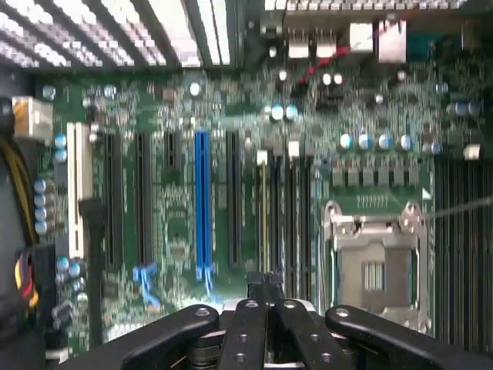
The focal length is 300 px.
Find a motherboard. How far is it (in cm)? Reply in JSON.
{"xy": [226, 175], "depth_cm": 20.8}
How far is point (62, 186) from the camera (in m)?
0.208
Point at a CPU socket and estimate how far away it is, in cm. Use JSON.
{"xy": [379, 252], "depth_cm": 20.7}
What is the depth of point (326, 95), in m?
0.200
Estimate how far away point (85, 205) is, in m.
0.186
